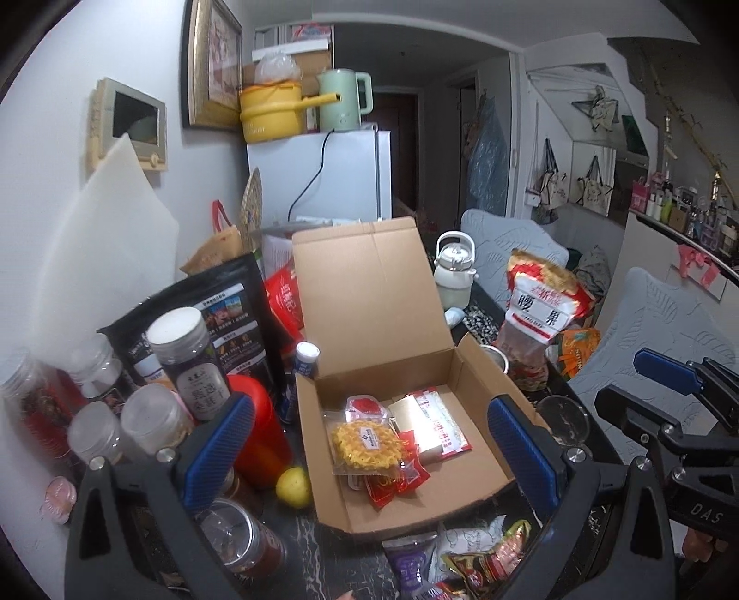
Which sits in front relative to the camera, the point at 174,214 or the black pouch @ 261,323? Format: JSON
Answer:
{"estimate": "black pouch @ 261,323"}
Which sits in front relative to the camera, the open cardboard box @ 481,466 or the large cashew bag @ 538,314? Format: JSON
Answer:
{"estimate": "open cardboard box"}
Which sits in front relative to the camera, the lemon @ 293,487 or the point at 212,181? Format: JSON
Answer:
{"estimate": "lemon @ 293,487"}
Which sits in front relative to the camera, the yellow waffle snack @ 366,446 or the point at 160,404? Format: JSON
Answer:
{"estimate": "point at 160,404"}
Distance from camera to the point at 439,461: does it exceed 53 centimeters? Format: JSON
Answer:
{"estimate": false}
